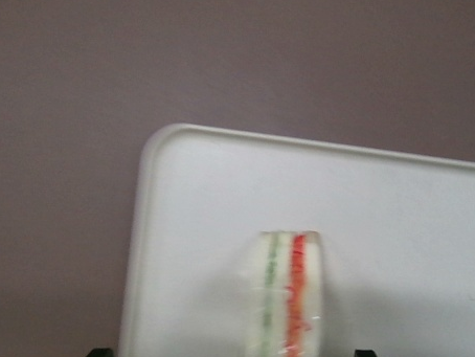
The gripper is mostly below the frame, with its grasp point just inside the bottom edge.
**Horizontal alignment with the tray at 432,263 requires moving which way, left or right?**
right

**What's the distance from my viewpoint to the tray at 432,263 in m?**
0.330

